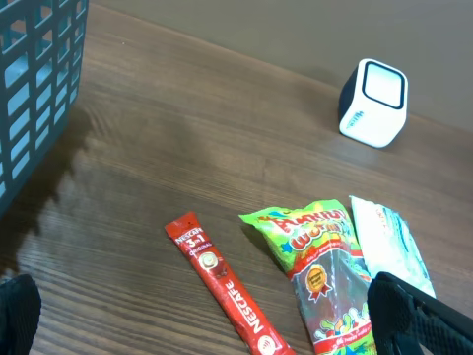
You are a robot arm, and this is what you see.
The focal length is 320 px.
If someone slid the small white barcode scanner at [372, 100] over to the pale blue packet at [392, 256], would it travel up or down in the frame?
Down

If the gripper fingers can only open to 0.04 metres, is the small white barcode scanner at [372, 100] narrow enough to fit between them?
Nope

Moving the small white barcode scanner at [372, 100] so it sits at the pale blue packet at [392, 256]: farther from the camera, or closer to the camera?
Closer

